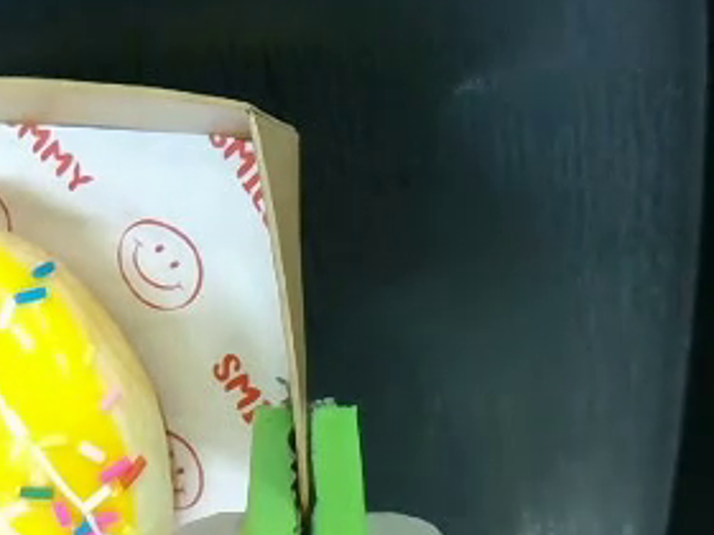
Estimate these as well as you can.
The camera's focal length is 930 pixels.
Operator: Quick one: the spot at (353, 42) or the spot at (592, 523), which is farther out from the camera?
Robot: spot at (592, 523)
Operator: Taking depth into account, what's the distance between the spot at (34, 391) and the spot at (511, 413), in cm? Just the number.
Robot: 13.5
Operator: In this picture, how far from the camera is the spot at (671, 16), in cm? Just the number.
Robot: 20.5
